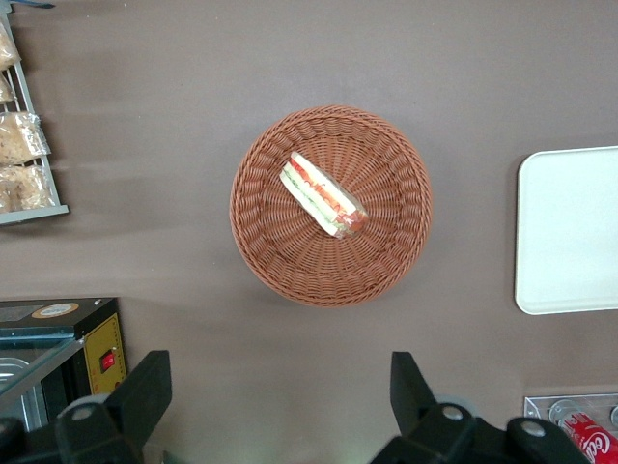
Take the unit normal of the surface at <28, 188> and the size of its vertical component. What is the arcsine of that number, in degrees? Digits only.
73

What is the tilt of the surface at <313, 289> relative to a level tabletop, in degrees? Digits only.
51

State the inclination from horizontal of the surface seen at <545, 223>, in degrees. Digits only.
1

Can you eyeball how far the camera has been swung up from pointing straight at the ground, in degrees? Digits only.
10

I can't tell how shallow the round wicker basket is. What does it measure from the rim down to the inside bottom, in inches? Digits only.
2

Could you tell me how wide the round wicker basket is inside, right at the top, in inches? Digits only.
11

